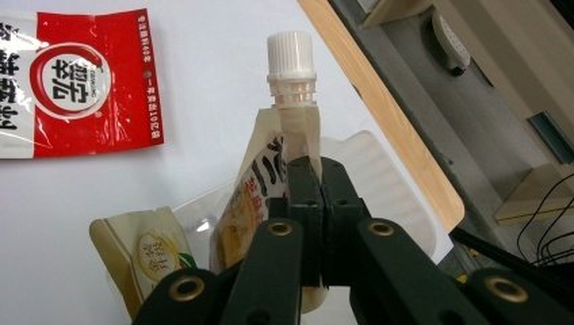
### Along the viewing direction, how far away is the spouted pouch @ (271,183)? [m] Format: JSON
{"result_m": 0.126}

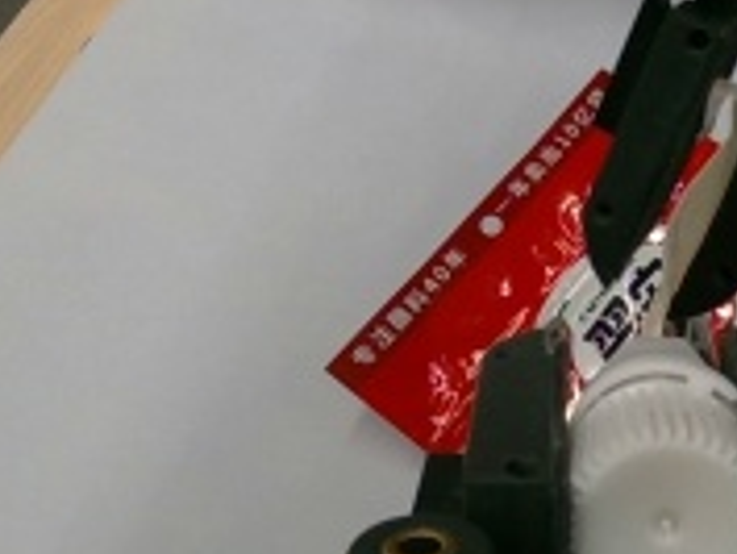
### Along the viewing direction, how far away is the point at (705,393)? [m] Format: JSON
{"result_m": 0.087}

